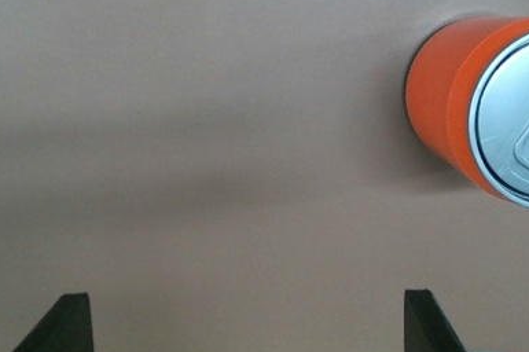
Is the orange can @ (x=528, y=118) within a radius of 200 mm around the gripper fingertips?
nope
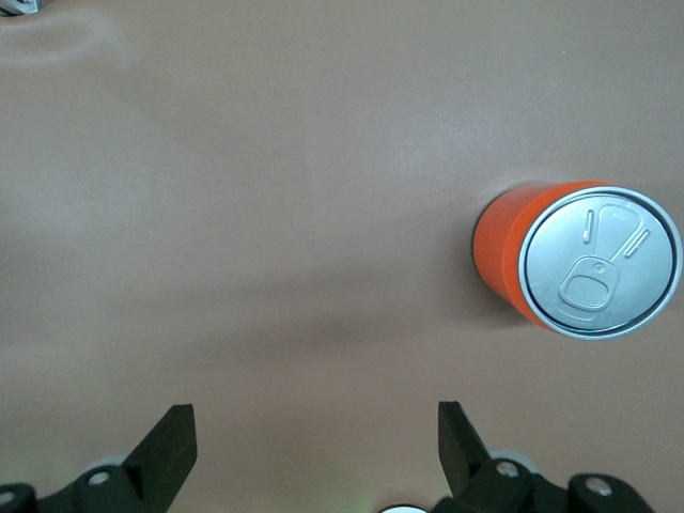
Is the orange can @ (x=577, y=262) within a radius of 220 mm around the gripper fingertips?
nope
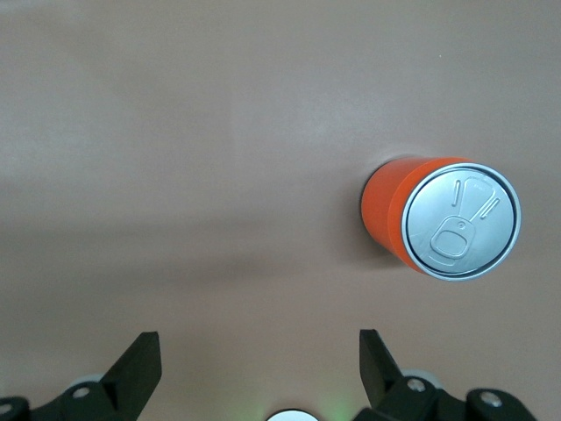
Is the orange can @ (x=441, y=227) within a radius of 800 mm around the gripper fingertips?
yep
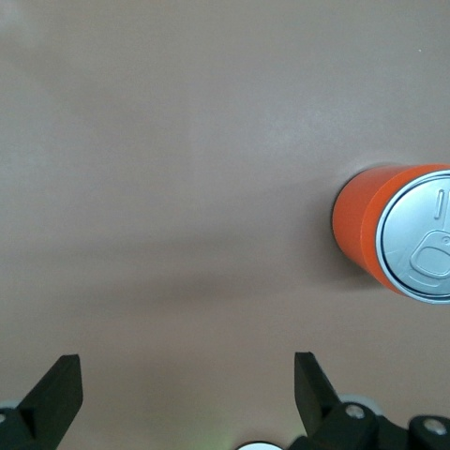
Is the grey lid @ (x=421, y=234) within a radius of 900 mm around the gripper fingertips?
yep
